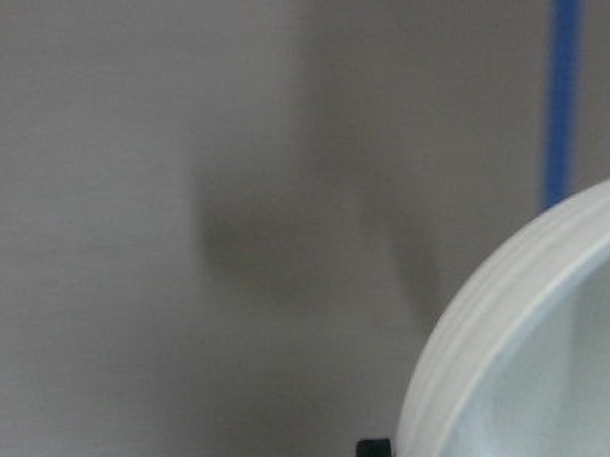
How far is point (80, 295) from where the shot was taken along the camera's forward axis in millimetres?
220

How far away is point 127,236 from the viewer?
0.714 ft

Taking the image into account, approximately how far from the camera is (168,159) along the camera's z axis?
214mm

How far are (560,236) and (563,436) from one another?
0.092 meters

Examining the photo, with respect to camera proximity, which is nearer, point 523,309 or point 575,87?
point 523,309

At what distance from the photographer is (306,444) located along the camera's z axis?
0.236 metres

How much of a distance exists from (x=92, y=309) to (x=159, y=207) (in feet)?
0.125

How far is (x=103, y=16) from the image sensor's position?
205 millimetres

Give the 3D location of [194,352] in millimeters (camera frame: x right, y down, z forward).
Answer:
(-35, 39, 227)

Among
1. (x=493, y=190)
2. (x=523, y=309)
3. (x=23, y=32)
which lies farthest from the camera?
(x=493, y=190)

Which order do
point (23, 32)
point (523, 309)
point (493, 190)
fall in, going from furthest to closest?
point (493, 190) → point (23, 32) → point (523, 309)

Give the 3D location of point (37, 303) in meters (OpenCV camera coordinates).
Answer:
(-0.081, 0.023, 0.219)

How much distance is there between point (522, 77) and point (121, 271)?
13.8 centimetres

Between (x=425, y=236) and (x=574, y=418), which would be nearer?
(x=574, y=418)

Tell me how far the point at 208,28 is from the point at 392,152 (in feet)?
0.217

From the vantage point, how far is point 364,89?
0.216 meters

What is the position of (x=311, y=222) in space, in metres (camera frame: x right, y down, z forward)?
(0.002, -0.002, 0.222)

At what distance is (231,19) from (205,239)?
6.6 centimetres

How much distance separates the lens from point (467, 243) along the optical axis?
22.9 cm

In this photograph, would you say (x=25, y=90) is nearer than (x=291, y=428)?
Yes

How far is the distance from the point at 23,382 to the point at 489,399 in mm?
141

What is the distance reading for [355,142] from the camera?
219 millimetres

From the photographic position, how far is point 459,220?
0.745ft
